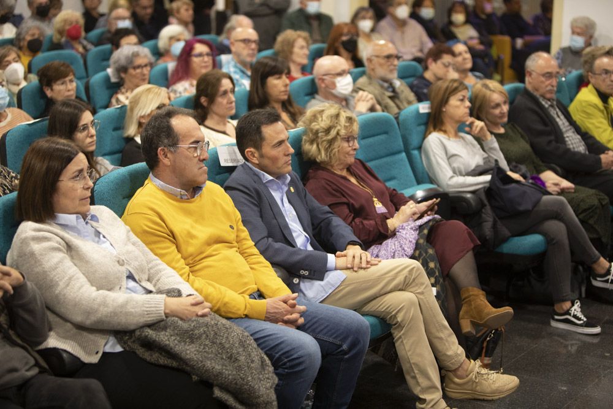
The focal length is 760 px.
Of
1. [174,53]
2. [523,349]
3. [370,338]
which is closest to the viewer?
[370,338]

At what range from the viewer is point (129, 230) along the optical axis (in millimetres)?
2422

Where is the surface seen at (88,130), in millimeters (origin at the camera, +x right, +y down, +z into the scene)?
(-952, -321, 3299)

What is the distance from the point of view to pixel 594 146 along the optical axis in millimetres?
4840

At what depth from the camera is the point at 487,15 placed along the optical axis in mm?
9258

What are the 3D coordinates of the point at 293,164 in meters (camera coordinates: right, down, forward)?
(-0.06, -0.18, 3.39)

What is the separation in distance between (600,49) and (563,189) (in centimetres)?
152

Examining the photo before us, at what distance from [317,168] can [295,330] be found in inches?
44.1

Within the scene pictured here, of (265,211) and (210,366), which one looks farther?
(265,211)

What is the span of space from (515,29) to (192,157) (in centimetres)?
796

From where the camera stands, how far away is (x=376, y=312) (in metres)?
2.82

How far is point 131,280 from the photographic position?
2357 millimetres

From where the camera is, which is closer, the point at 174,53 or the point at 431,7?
the point at 174,53

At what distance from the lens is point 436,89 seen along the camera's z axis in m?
4.18

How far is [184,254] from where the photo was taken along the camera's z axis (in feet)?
8.32

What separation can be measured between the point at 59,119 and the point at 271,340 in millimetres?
1554

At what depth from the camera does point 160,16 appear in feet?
27.7

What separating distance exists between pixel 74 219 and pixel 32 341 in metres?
0.38

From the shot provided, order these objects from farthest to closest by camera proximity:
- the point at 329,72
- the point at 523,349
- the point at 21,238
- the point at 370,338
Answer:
the point at 329,72, the point at 523,349, the point at 370,338, the point at 21,238

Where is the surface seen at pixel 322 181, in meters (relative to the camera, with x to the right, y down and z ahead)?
(0.07, -0.10, 3.34)

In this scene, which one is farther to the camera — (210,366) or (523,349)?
(523,349)

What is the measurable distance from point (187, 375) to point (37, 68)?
4032mm

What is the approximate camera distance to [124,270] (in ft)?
7.57
